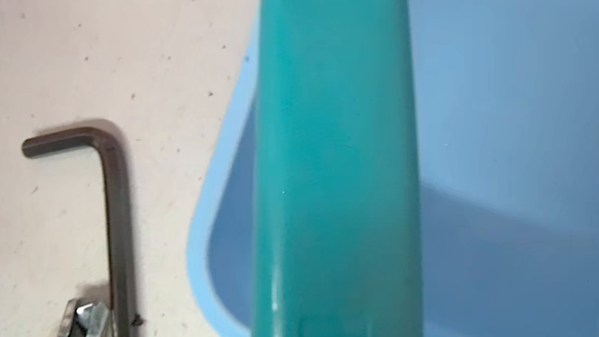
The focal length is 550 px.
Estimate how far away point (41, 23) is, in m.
0.25
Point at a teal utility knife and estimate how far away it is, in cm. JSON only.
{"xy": [332, 162], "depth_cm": 8.6}
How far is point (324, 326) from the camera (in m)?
0.09
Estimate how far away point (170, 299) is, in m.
0.22
